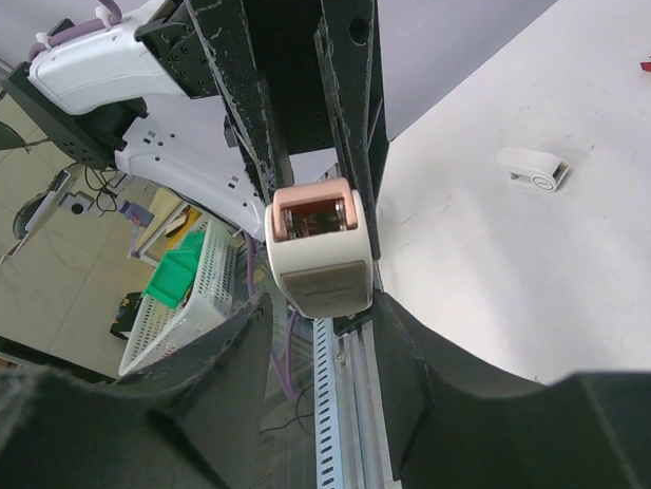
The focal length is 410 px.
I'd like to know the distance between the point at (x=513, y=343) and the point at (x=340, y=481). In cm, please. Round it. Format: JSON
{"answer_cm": 22}
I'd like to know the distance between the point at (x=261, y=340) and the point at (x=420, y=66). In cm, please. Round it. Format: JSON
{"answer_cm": 71}
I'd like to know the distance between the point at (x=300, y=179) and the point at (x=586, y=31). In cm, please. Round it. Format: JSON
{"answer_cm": 53}
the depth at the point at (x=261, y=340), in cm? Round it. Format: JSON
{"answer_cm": 12}
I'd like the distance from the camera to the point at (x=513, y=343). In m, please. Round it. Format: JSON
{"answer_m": 0.36}
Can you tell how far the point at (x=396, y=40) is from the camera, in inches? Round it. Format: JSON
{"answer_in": 27}
